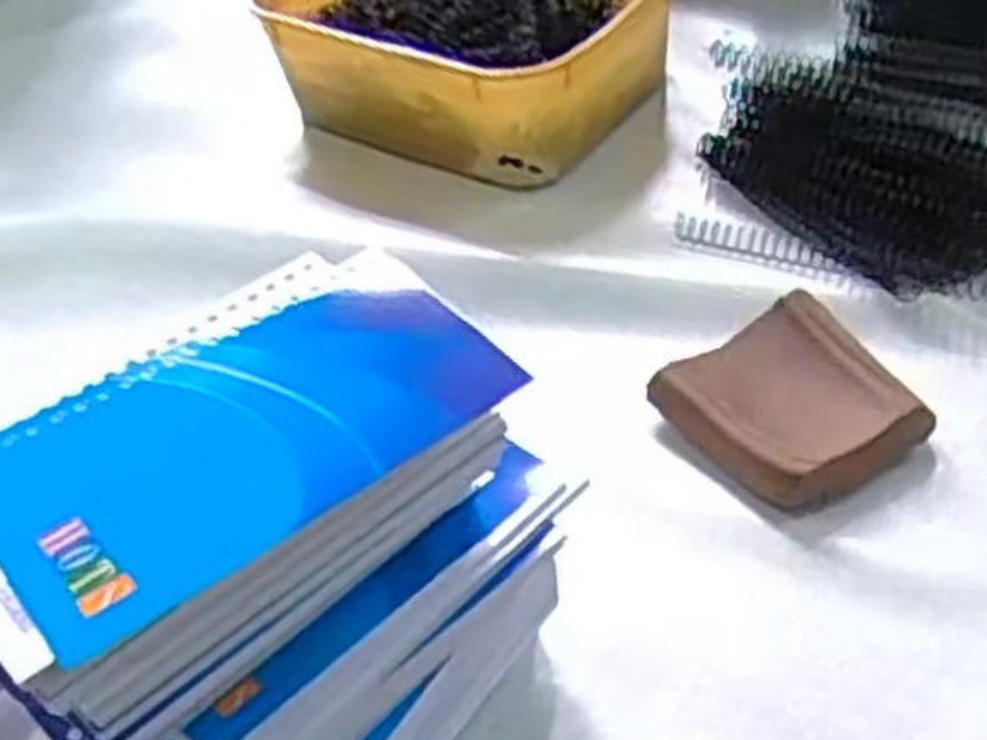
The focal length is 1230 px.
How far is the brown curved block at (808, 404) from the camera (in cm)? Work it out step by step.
Endpoints: (647, 388), (934, 428)
Real size ≈ 11.7 cm
Size in pixels = √((934 - 647)² + (428 - 388)²) = 290 px
Distance = focal length · real size / size in pixels = 1230 · 11.7 / 290 = 49.6 cm
